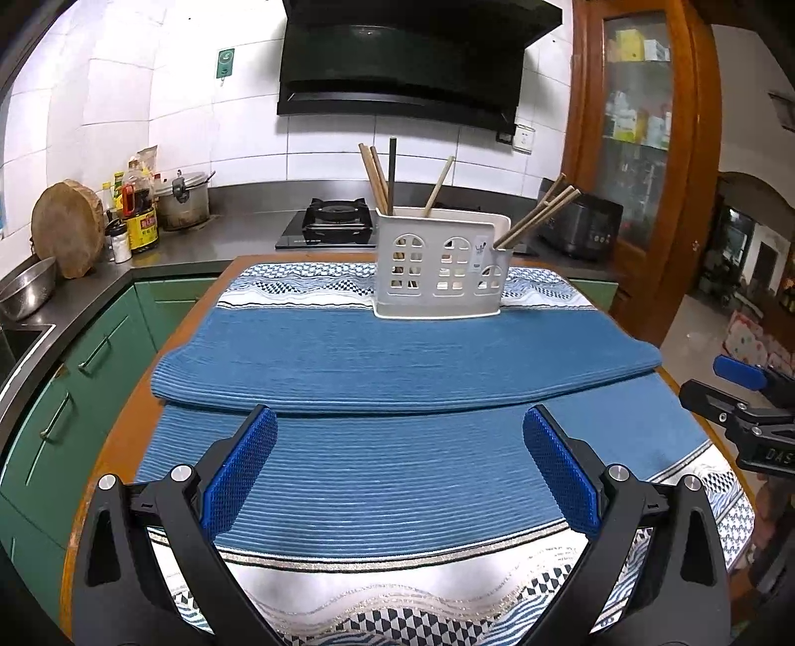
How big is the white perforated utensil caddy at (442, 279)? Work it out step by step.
True size: about 15.5 cm
Opposite edges: (441, 318), (446, 209)
Size in the image = sqrt((446 - 441)^2 + (318 - 209)^2) = 109 px
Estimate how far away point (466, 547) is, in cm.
17.7
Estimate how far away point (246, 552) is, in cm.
15.1
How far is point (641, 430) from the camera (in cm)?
26.6
